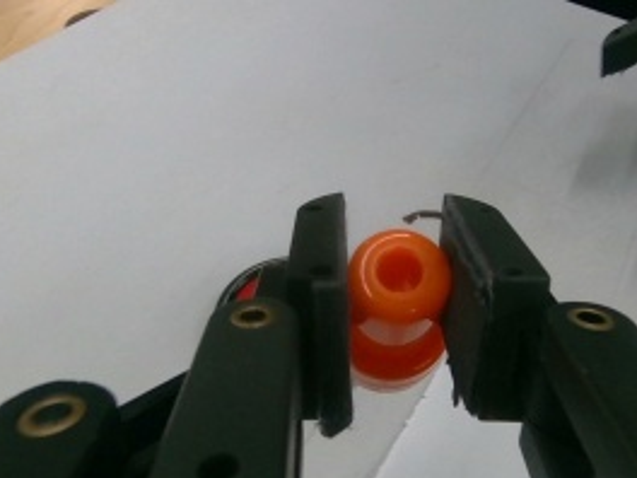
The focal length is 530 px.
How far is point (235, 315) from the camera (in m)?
0.08
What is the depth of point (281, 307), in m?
0.08
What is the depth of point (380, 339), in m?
0.11
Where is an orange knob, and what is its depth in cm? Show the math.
Location: (396, 261)
Endpoints: (399, 230), (399, 387)
Span in pixels = 387 - 230 = 157 px
Physical span ≈ 3.4 cm
Depth = focal length × physical span / span in pixels = 530 × 3.4 / 157 = 11.5 cm
